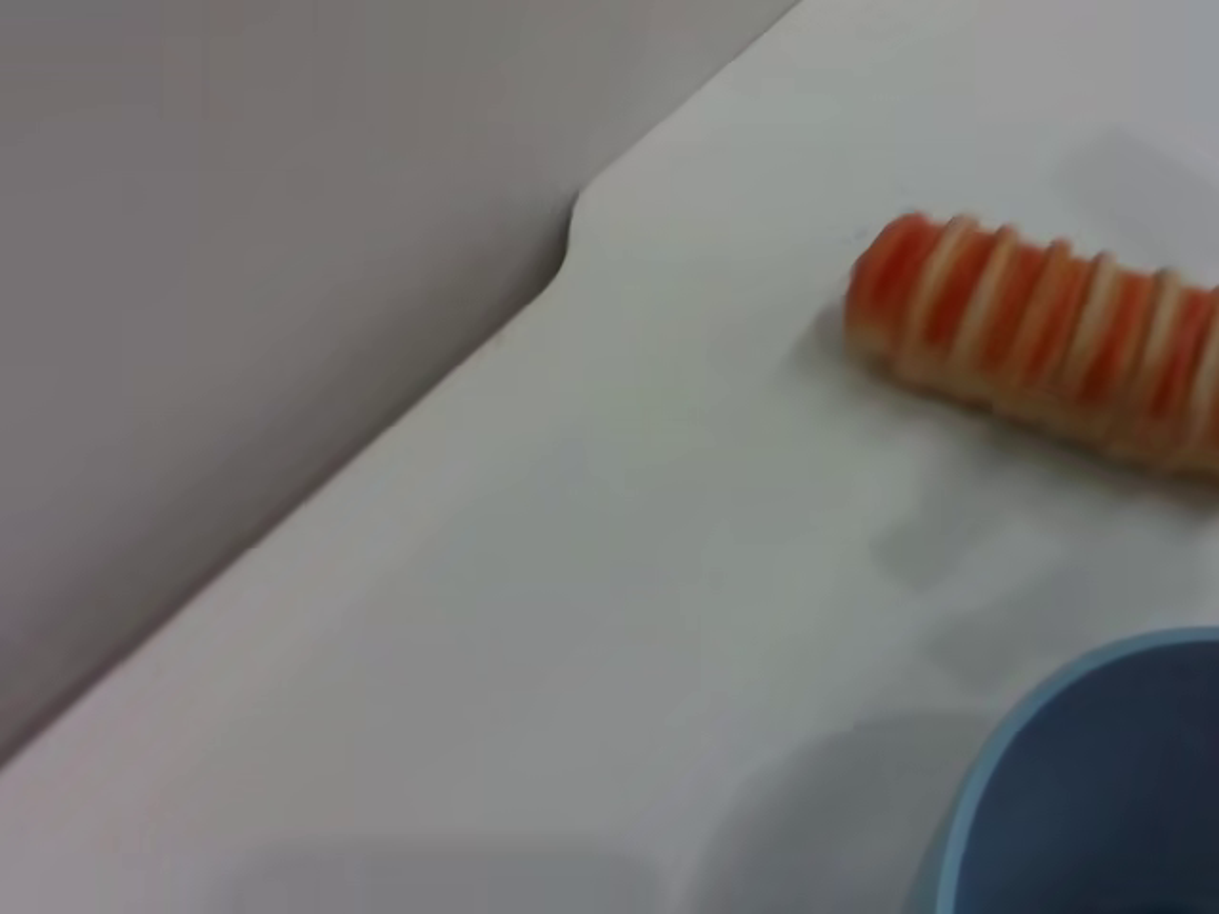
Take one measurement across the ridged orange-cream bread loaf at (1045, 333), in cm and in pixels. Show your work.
Actual size ~ 5.6 cm
Edges: (1021, 423), (1070, 247)
Size in the image = sqrt((1070 - 1021)**2 + (423 - 247)**2) = 183 px
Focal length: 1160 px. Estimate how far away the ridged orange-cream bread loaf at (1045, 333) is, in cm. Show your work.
Distance = focal length * actual size / size in the image = 1160 * 5.6 / 183 = 35.5 cm
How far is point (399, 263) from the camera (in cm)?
37.3
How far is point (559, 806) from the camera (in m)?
0.285
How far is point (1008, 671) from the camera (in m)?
0.305
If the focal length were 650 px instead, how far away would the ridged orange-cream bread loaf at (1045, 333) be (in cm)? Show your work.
Distance = focal length * actual size / size in the image = 650 * 5.6 / 183 = 19.9 cm
